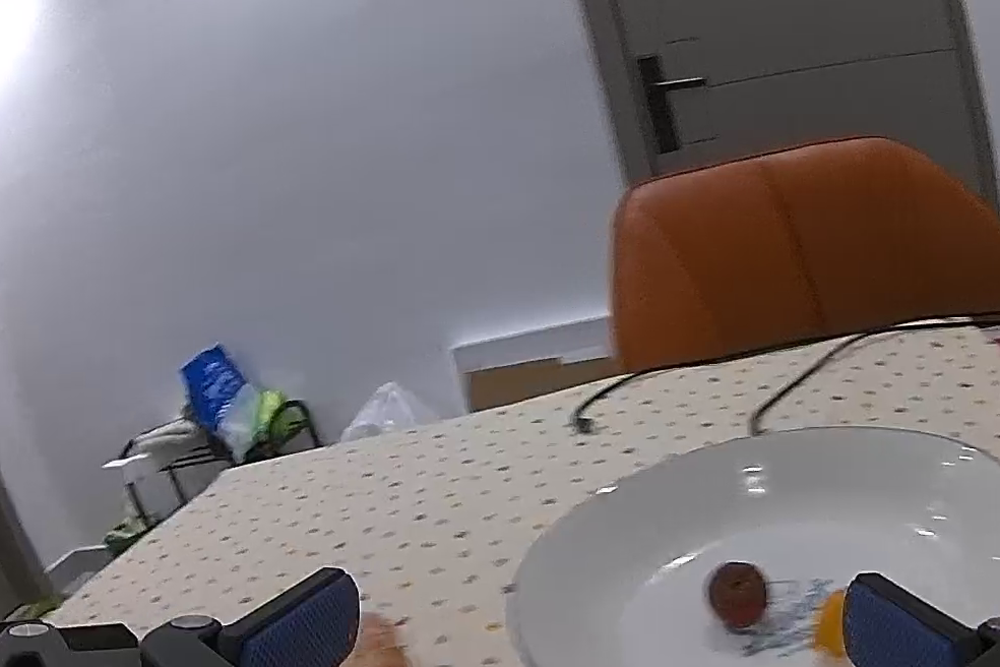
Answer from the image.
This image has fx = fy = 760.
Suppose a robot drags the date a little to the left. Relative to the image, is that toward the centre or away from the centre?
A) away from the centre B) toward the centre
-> B
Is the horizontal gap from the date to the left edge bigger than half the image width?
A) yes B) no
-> A
